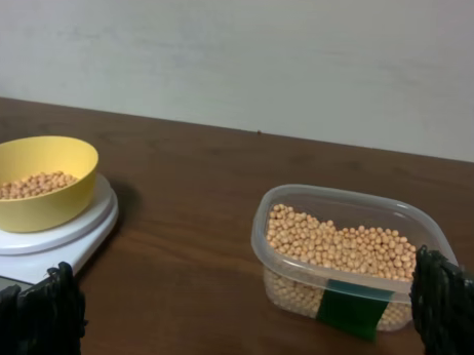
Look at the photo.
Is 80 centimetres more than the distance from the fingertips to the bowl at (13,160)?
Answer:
yes
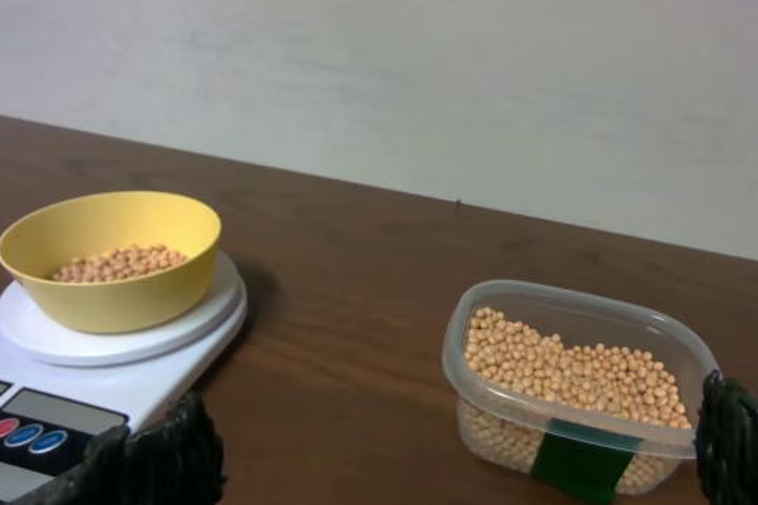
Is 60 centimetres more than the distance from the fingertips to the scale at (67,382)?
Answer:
yes
